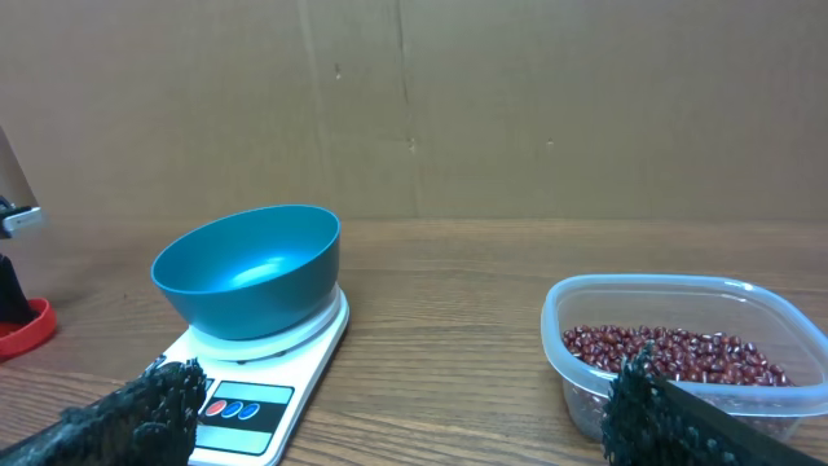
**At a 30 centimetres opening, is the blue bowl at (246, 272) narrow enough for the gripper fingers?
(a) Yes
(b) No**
(a)

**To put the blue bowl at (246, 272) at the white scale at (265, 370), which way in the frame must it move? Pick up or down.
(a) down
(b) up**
(a)

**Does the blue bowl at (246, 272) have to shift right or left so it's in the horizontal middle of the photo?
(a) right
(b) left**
(a)

